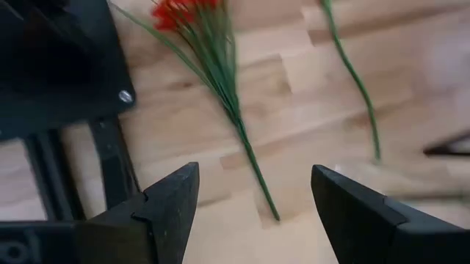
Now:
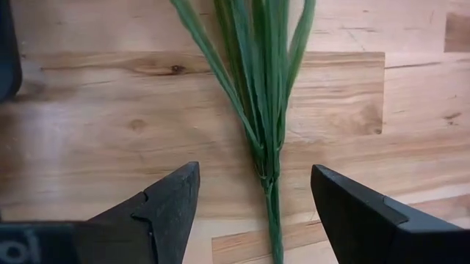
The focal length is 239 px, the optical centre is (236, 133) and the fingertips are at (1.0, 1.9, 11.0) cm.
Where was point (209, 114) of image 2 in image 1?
[205, 100]
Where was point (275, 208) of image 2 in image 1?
[246, 139]
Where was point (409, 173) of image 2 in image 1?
[315, 109]
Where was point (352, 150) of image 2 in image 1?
[278, 103]
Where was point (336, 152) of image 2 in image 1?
[269, 105]
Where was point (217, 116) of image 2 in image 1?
[208, 100]
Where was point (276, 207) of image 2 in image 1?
[246, 138]
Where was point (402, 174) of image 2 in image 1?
[311, 110]
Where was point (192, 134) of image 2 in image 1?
[199, 110]
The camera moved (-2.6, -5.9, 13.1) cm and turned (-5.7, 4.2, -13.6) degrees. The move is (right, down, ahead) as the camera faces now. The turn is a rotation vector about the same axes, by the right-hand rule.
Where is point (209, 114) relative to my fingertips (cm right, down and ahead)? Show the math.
In image 1: (205, 100)
Lens distortion: small
With the camera's turn undone = (205, 100) rotated by (5.7, -4.2, 13.6) degrees = (198, 66)
Parallax in y = 66 - 114 = -48 px
Pixels from centre = 66 - 133 = -67 px
Depth = (focal length * move down - pixels from centre * move ahead) / parallax = (239 * (-5.9) - (-67) * 13.1) / (-48) = (-1410.1 - (-877.7)) / (-48) = -532.4 / (-48) = 11.1 cm
Right of the camera = (x - centre x) * depth / focal length = (209 - 236) * 11.1 / 239 = -1.3 cm
Down from the camera = (y - centre y) * depth / focal length = (114 - 133) * 11.1 / 239 = -0.9 cm
From the fingertips = (right, down, depth) - fingertips = (-1.3, -0.9, 11.1) - (1.0, 1.9, 11.0) = (-2.3, -2.8, 0.1) cm
Between the fingers? no
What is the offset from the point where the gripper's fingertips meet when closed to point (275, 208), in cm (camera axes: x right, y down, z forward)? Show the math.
In image 1: (246, 139)
Lens distortion: small
With the camera's turn undone = (246, 139) rotated by (5.7, -4.2, 13.6) degrees = (230, 116)
Parallax in y = 116 - 208 = -92 px
Pixels from centre = 116 - 133 = -17 px
Depth = (focal length * move down - pixels from centre * move ahead) / parallax = (239 * (-5.9) - (-17) * 13.1) / (-92) = (-1410.1 - (-222.7)) / (-92) = -1187.4 / (-92) = 12.9 cm
Right of the camera = (x - centre x) * depth / focal length = (275 - 236) * 12.9 / 239 = 2.1 cm
Down from the camera = (y - centre y) * depth / focal length = (208 - 133) * 12.9 / 239 = 4.0 cm
From the fingertips = (right, down, depth) - fingertips = (2.1, 4.0, 12.9) - (1.0, 1.9, 11.0) = (1.1, 2.1, 1.9) cm
Between the fingers? no
